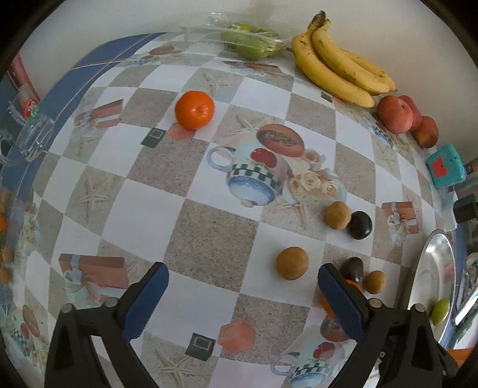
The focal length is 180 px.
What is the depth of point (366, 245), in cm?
16.5
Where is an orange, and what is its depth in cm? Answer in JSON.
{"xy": [194, 106], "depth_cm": 14.7}
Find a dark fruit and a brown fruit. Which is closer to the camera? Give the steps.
Dark fruit: at (359, 228), depth ≈ 15.0 cm
Brown fruit: at (292, 260), depth ≈ 13.0 cm
Depths: 13.0 < 15.0
Answer: brown fruit
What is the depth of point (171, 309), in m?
0.13
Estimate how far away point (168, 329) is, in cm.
12.0
